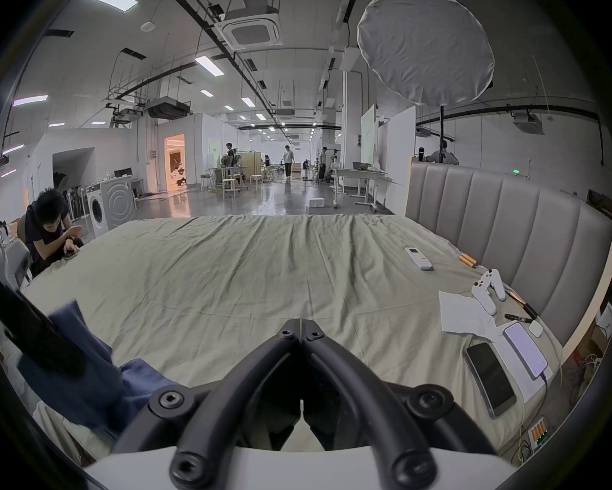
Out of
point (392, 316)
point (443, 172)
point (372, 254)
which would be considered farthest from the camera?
point (443, 172)

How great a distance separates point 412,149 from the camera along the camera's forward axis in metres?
2.141

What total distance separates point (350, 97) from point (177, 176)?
696.8 cm

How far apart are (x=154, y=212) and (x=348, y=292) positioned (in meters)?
4.671

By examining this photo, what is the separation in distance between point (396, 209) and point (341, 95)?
213.42 inches

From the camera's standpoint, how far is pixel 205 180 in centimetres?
563.8

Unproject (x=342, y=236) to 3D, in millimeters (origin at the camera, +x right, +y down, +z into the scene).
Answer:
(146, -33, 751)

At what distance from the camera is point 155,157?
5.207 metres

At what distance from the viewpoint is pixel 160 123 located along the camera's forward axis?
4.880 meters

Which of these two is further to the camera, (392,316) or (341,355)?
(392,316)

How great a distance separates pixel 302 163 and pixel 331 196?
3046 millimetres

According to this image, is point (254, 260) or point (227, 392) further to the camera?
point (254, 260)

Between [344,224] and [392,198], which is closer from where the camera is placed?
[344,224]

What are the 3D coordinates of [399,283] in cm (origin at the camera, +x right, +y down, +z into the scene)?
(24.7, 10.3, 45.7)

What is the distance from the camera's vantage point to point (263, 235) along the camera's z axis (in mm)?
749

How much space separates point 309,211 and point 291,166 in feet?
13.765

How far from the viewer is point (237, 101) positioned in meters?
5.719

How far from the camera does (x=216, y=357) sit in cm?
25.1

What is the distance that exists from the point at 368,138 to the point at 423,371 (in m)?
4.383

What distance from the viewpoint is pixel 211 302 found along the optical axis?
1.210ft

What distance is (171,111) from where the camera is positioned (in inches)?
172.48

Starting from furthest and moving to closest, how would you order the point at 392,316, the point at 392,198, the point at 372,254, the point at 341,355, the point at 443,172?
the point at 392,198, the point at 443,172, the point at 372,254, the point at 392,316, the point at 341,355

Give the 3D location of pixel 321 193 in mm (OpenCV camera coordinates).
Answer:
(411, -1380, 4895)
